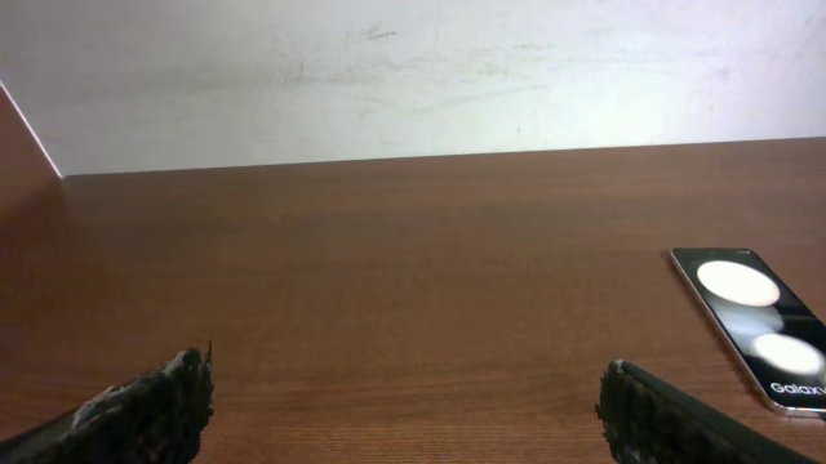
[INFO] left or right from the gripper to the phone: right
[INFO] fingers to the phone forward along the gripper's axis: 17.5 cm
